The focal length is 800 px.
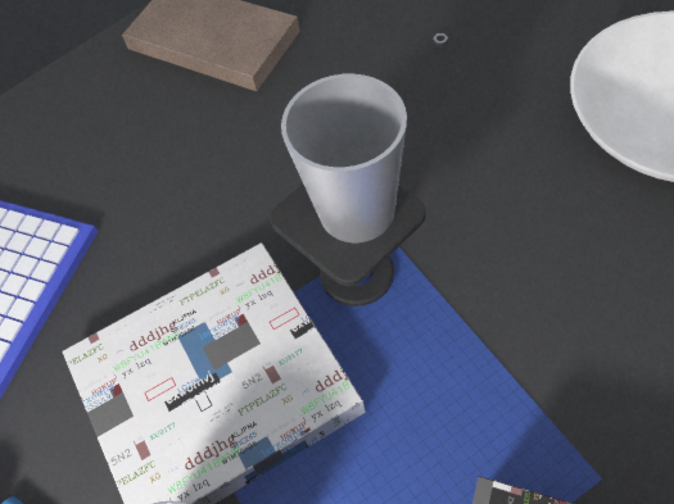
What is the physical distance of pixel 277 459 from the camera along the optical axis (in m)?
0.579

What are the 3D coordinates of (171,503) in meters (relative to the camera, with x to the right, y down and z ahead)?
(-0.097, 0.146, 0.471)

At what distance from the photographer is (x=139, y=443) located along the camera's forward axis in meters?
0.580

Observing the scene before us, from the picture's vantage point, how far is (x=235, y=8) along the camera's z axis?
0.814m

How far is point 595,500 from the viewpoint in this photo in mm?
555

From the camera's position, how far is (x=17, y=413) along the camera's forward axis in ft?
2.072

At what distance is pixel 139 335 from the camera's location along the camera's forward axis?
0.624m

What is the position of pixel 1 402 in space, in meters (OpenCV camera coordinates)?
(-0.268, 0.120, 0.638)

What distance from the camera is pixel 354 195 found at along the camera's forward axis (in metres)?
0.504

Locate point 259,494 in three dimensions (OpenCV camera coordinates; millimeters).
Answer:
(-55, 173, 579)

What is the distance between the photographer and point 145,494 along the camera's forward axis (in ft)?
1.839

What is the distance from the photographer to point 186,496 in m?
0.557
